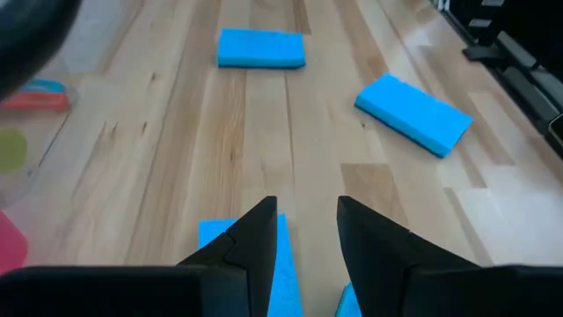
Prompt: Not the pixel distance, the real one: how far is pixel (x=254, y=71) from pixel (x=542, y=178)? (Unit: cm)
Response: 30.3 centimetres

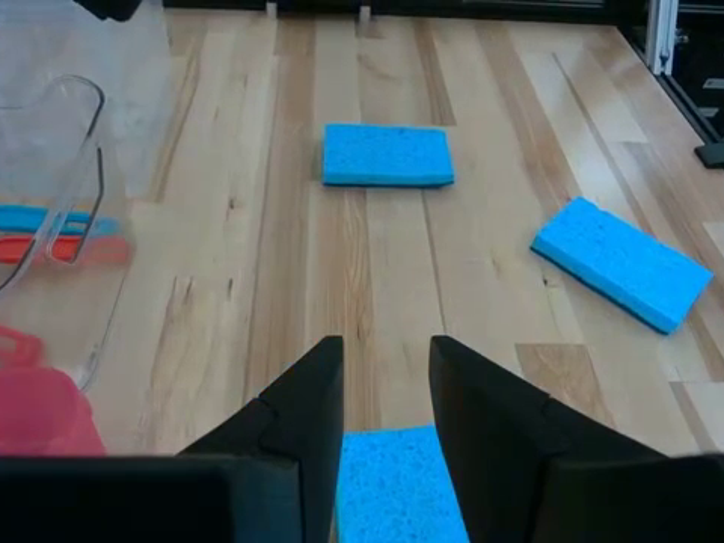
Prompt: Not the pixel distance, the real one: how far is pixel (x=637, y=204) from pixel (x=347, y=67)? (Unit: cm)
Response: 29.1 centimetres

